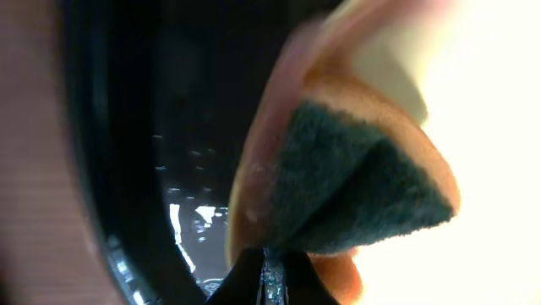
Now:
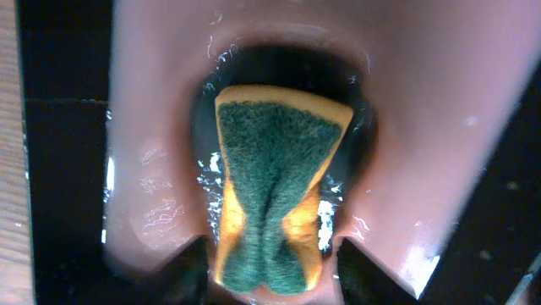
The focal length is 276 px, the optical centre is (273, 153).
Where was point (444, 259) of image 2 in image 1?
out of view
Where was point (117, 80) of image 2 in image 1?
out of view
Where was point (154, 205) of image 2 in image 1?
out of view
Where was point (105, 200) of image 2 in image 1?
out of view
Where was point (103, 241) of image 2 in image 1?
out of view
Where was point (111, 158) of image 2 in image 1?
out of view
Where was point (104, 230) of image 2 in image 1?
out of view
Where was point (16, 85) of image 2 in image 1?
out of view
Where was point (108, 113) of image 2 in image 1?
out of view
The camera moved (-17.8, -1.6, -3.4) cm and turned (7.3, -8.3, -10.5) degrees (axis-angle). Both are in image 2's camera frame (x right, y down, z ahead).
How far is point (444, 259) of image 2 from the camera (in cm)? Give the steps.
In image 1: out of view, so can't triangulate
Depth by eye ≈ 13.5 cm
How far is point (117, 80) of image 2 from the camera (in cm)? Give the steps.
In image 1: out of view, so can't triangulate
Depth by eye ≈ 12.0 cm
